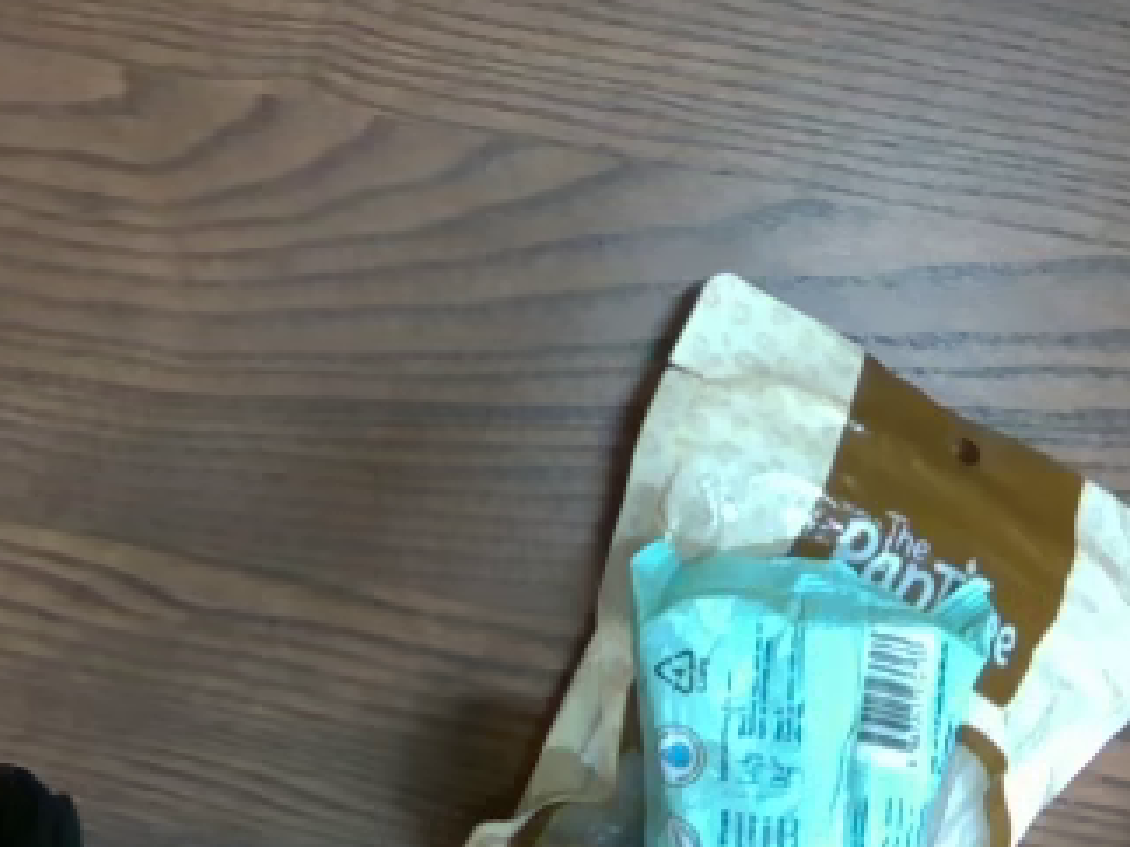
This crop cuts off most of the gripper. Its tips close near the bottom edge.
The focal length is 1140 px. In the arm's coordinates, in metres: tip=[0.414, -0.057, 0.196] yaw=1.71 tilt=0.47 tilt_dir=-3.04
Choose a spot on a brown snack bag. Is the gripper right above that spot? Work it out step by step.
Brown snack bag: pixel (802, 460)
Going straight down, the gripper lands at: (584, 574)
Gap right in the picture: about 0.050 m
Gap up in the picture: about 0.031 m
Picture right, in the arm's axes = (cos(yaw), sin(yaw)) = (cos(1.71), sin(1.71)) = (-0.139, 0.990)
Picture up, in the arm's axes = (-sin(yaw), cos(yaw)) = (-0.990, -0.139)
Move = gap right * picture right + gap up * picture up = 0.050 * (-0.139, 0.990) + 0.031 * (-0.990, -0.139) = (-0.038, 0.045) m
New position = tip + move = (0.414, -0.057) + (-0.038, 0.045) = (0.376, -0.012) m
Length of the move = sqrt((-0.038)^2 + 0.045^2) = 0.059 m
Lined up (within 0.02 m)? 0.059 >= 0.02, so no
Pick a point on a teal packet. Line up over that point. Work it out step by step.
Teal packet: pixel (802, 677)
Going straight down, the gripper lands at: (584, 574)
Gap right in the picture: about 0.047 m
Gap up in the picture: about -0.016 m
Picture right, in the arm's axes = (cos(yaw), sin(yaw)) = (cos(1.71), sin(1.71)) = (-0.139, 0.990)
Picture up, in the arm's axes = (-sin(yaw), cos(yaw)) = (-0.990, -0.139)
Move = gap right * picture right + gap up * picture up = 0.047 * (-0.139, 0.990) + (-0.016) * (-0.990, -0.139) = (0.009, 0.049) m
New position = tip + move = (0.414, -0.057) + (0.009, 0.049) = (0.423, -0.008) m
Length of the move = sqrt(0.009^2 + 0.049^2) = 0.050 m
Lined up already (within 0.02 m)? 0.050 >= 0.02, so no
